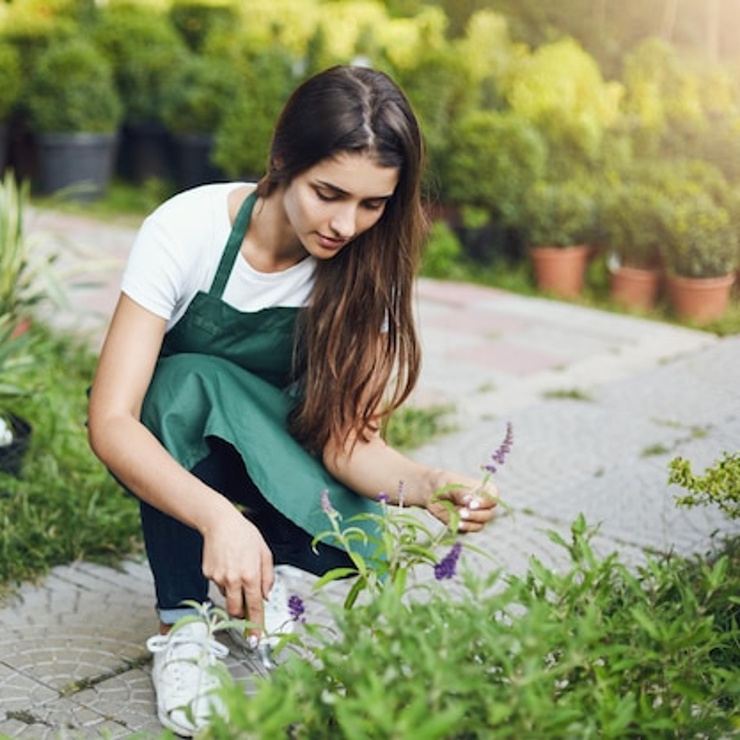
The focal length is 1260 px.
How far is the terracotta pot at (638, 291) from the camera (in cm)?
575.8
